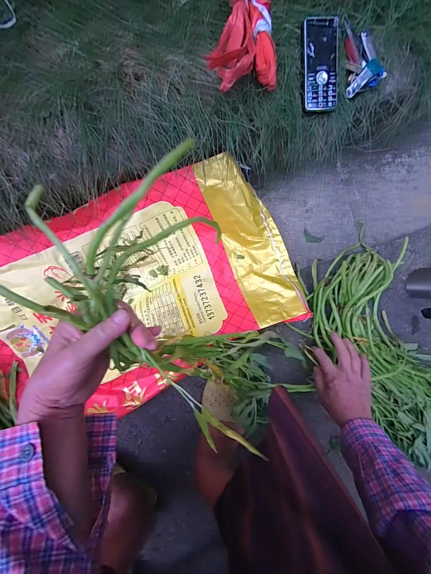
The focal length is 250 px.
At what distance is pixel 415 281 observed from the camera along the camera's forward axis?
592 millimetres

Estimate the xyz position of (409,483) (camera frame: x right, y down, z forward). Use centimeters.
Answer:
(24.4, 24.8, 31.0)

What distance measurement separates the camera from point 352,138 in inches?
17.97

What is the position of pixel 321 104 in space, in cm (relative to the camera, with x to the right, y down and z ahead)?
(17.0, -29.3, 39.5)

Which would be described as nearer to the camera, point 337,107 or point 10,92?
point 10,92

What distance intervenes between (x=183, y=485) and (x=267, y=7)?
0.882 metres

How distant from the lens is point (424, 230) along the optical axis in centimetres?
59.8

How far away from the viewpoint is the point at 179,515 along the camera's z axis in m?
0.551

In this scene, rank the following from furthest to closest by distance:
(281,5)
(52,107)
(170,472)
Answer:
(170,472) > (281,5) > (52,107)

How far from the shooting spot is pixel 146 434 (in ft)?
1.748

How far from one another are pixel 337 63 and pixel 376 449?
0.596 metres

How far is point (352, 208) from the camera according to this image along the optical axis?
0.566m

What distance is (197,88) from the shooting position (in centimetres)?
34.0

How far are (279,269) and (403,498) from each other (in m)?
0.366

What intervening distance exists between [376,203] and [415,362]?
0.386 meters

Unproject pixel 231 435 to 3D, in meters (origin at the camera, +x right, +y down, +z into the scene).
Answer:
(0.016, 0.149, 0.248)

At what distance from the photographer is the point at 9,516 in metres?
0.198

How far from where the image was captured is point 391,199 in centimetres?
57.7

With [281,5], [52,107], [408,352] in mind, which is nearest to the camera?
[52,107]

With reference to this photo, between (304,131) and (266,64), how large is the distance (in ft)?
0.427

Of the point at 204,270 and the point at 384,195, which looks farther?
the point at 384,195

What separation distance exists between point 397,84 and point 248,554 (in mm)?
704
